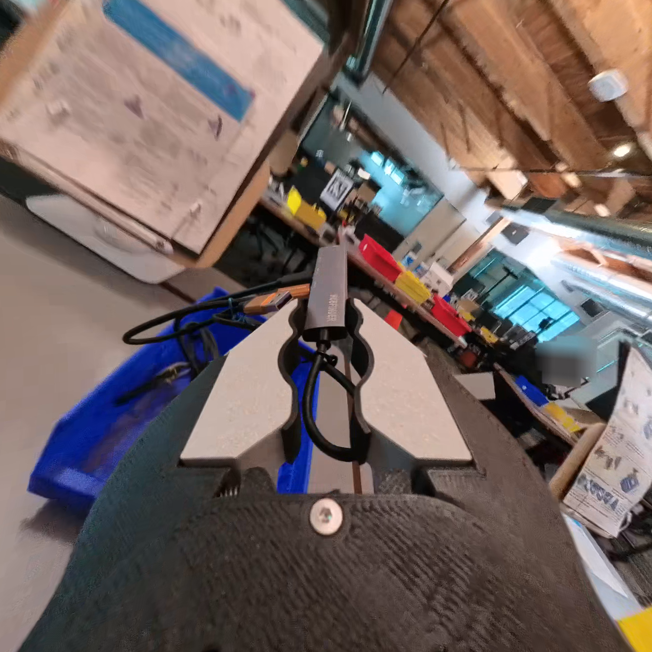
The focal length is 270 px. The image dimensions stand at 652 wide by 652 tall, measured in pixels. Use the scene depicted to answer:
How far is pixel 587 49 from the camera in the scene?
2.32m

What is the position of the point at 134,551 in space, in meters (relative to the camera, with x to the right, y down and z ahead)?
(-0.032, 0.037, 0.045)

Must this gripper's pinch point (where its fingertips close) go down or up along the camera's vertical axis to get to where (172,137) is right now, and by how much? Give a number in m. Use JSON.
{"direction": "up", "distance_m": 0.272}

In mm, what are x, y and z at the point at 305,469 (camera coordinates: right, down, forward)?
(-23, 156, 297)

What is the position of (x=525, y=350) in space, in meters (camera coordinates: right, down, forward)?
(2.298, 0.284, 3.151)

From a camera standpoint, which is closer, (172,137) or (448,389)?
(448,389)

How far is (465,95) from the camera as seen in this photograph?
14.082 feet

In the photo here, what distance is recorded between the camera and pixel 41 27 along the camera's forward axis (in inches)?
14.03

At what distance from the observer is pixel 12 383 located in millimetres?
273

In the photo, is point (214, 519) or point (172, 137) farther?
point (172, 137)

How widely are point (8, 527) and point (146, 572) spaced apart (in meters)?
0.30

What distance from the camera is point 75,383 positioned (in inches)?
12.13

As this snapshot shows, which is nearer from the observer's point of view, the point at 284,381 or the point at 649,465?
the point at 284,381

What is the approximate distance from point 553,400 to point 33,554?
384.4 cm

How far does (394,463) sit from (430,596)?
2.7cm

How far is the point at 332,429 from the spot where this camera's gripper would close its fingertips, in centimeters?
43.5

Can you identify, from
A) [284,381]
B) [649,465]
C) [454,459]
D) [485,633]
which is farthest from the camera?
[649,465]

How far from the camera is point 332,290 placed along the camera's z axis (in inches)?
5.81

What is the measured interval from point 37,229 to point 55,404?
31.6cm

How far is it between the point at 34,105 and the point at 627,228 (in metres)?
4.96

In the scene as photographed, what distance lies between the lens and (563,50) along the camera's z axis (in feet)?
9.58

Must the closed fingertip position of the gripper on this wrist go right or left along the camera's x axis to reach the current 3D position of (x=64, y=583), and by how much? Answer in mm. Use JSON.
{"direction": "left", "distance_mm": 43}

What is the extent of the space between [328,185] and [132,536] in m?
2.76

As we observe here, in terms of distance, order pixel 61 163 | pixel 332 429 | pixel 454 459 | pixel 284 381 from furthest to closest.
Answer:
pixel 332 429
pixel 61 163
pixel 284 381
pixel 454 459

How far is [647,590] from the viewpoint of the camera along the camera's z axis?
2.51 metres

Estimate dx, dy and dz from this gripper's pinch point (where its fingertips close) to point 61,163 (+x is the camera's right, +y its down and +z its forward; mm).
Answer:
(-361, -208, 221)

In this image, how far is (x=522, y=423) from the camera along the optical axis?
2786mm
